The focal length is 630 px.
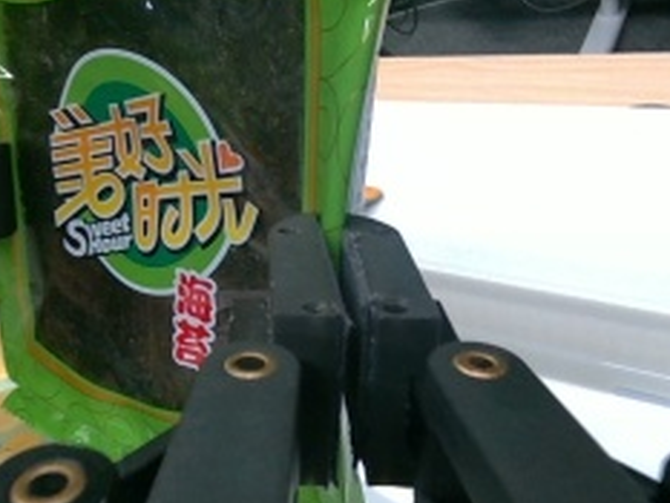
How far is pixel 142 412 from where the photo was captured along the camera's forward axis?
0.509 ft

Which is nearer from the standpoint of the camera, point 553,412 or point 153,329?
point 553,412

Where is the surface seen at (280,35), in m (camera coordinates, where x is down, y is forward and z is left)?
(-0.036, 0.101, 0.009)

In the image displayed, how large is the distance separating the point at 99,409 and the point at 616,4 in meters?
1.743

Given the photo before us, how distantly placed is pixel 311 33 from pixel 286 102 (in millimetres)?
12

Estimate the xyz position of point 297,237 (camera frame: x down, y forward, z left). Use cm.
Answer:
(-0.2, 9.4, 0.6)

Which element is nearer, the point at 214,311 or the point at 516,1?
the point at 214,311

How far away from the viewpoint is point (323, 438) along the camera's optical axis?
76mm

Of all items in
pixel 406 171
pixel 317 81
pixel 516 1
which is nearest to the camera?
pixel 317 81

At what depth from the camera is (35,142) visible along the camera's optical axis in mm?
136

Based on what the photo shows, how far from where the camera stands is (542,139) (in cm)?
36.4

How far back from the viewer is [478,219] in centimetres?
33.0

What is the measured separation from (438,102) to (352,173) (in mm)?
331

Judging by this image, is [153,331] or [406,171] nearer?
[153,331]

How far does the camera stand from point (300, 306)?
0.075 m

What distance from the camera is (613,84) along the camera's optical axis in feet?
1.364

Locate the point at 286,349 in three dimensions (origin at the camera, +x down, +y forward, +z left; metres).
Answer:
(0.011, 0.074, 0.006)

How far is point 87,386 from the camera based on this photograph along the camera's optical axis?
6.30 inches

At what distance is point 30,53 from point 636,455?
228 millimetres

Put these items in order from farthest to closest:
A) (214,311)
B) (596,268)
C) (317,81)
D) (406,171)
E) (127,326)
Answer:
(406,171) > (596,268) > (127,326) > (214,311) > (317,81)

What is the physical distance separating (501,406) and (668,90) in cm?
39.9

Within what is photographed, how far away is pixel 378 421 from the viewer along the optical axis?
7.8 centimetres

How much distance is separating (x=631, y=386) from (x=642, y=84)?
239 millimetres
